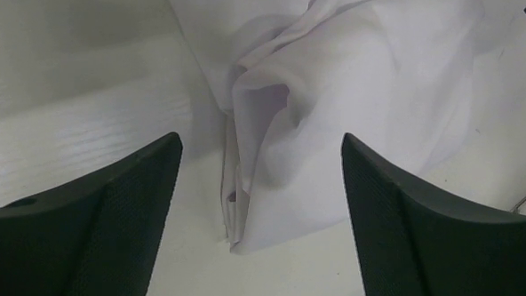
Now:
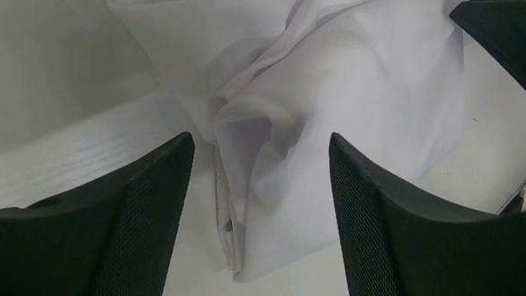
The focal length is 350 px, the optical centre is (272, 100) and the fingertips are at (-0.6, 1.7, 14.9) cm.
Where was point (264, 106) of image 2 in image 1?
[282, 75]
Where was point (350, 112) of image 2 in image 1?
[360, 96]
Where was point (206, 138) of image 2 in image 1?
[221, 106]
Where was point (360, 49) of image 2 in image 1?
[375, 39]
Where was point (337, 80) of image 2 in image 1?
[351, 63]
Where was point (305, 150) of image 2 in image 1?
[317, 126]
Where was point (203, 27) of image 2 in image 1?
out of view
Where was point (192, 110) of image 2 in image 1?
[211, 77]
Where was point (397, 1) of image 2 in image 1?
out of view
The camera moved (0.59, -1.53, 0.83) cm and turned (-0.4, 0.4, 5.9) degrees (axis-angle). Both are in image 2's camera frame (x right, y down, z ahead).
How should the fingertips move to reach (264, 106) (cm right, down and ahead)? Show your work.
In image 1: (282, 75)
Lens distortion: small
Without the rotation = (282, 75) rotated by (0.4, -0.4, -5.9) degrees = (277, 72)
Parallax in y = 72 - 106 = -34 px
Pixels from centre = 72 - 100 = -28 px
Depth = (focal length × move down - pixels from centre × move ahead) / parallax = (350 × (-1.53) - (-28) × 0.83) / (-34) = (-535.5 - (-23.24)) / (-34) = -512.26 / (-34) = 15.1 cm
Right of the camera = (x - centre x) × depth / focal length = (264 - 272) × 15.1 / 350 = -0.3 cm
Down from the camera = (y - centre y) × depth / focal length = (106 - 100) × 15.1 / 350 = 0.3 cm
From the fingertips = (right, down, depth) - fingertips = (-0.3, 0.3, 15.1) - (-0.6, 1.7, 14.9) = (0.3, -1.4, 0.2) cm
Between the fingers? maybe
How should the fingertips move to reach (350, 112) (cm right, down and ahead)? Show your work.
In image 1: (360, 96)
Lens distortion: small
Without the rotation = (360, 96) rotated by (0.4, -0.4, -5.9) degrees = (356, 85)
Parallax in y = 85 - 112 = -27 px
Pixels from centre = 85 - 100 = -15 px
Depth = (focal length × move down - pixels from centre × move ahead) / parallax = (350 × (-1.53) - (-15) × 0.83) / (-27) = (-535.5 - (-12.45)) / (-27) = -523.05 / (-27) = 19.4 cm
Right of the camera = (x - centre x) × depth / focal length = (350 - 272) × 19.4 / 350 = 4.3 cm
Down from the camera = (y - centre y) × depth / focal length = (112 - 100) × 19.4 / 350 = 0.7 cm
From the fingertips = (right, down, depth) - fingertips = (4.3, 0.7, 19.4) - (-0.6, 1.7, 14.9) = (4.9, -1.0, 4.5) cm
Between the fingers? no
